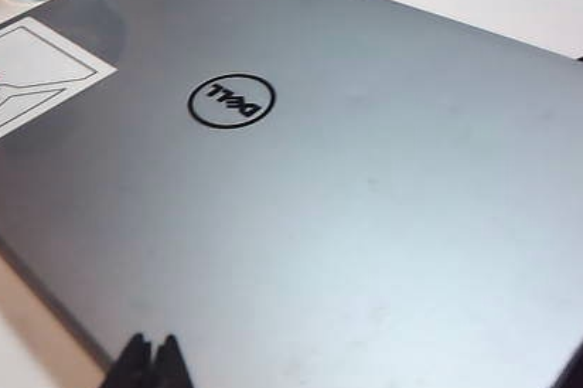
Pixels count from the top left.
Q: For alignment with the laptop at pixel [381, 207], would you move the gripper left or right?
[a] left
[b] right
A: b
Q: Forward gap along the tool axis between gripper tips and the laptop?
[a] 18 centimetres
[b] 8 centimetres
[c] 6 centimetres
[d] 12 centimetres
A: d
